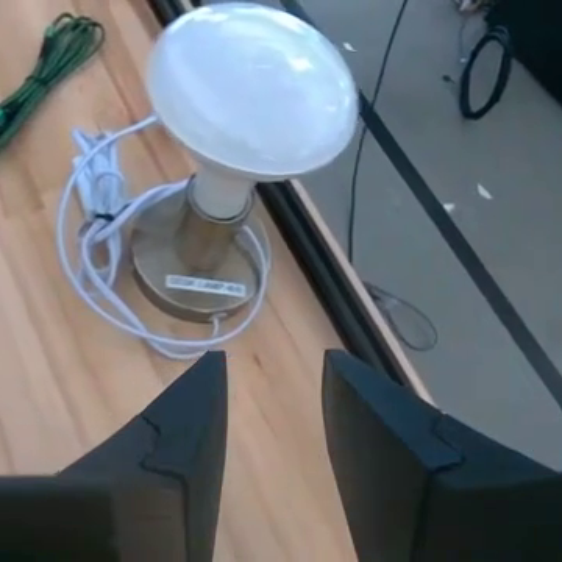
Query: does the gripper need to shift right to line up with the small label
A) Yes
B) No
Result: B) No
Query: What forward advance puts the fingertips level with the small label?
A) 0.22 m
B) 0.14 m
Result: A) 0.22 m
